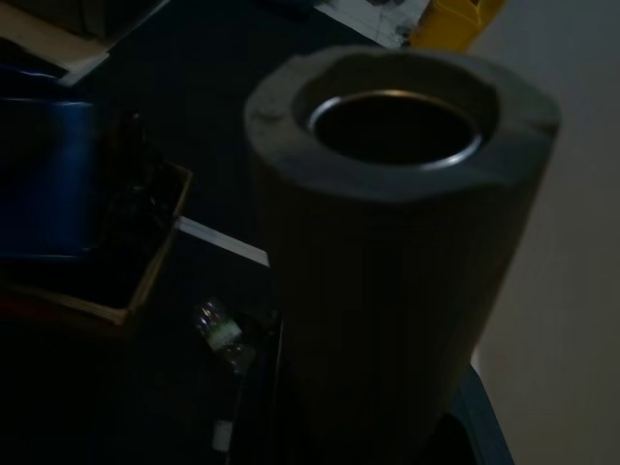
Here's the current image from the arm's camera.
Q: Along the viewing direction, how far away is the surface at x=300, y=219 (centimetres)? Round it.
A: Around 4 centimetres.
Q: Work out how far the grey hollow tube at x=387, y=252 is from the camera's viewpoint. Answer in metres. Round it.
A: Around 0.04 metres.
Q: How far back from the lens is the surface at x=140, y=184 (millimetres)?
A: Around 618 millimetres.
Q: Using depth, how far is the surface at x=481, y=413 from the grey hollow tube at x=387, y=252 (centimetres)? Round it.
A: Around 4 centimetres.
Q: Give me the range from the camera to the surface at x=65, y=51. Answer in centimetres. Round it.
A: Around 101 centimetres.
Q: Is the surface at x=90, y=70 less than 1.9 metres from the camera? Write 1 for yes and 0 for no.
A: 1
